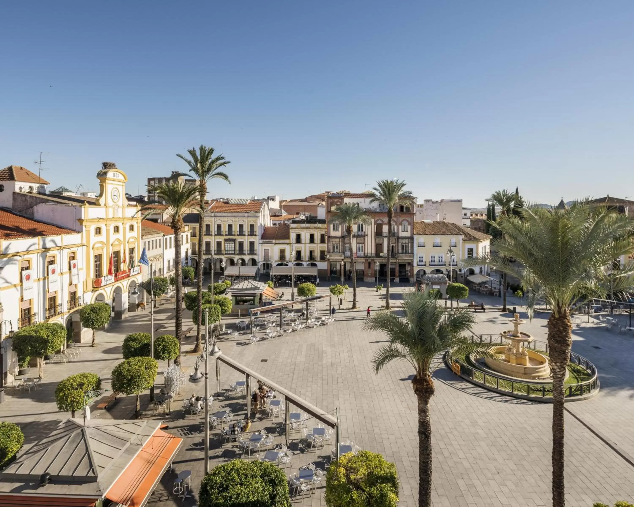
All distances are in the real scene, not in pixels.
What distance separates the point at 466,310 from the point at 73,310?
27765mm

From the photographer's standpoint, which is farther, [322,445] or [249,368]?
[249,368]

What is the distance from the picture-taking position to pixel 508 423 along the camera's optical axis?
1708 cm

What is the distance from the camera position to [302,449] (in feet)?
50.4

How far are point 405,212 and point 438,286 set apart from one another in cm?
1399

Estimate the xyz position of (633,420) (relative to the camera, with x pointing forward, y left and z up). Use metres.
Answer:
(17.31, -14.15, -7.45)

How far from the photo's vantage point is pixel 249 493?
9938mm

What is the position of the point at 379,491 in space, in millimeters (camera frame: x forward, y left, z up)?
(10086, -1622, -6192)

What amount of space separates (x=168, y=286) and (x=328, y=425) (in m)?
33.8

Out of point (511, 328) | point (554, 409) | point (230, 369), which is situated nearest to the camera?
point (554, 409)

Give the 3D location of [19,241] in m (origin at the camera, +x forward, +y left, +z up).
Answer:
(23.22, 17.84, 0.74)

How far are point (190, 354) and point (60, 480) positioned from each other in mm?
16970

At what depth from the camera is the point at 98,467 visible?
9906mm

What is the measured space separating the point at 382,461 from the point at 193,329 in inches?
983

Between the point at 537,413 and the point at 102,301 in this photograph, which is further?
the point at 102,301

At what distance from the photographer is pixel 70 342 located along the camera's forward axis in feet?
91.1

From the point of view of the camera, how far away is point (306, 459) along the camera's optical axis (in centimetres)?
1467

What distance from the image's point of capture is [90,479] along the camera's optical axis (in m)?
9.66

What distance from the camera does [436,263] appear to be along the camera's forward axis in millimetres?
56219

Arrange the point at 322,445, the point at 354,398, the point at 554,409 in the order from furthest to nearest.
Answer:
the point at 354,398 > the point at 322,445 > the point at 554,409

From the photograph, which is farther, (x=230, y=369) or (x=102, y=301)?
(x=102, y=301)

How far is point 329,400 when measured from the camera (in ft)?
63.0

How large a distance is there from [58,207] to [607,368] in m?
39.4
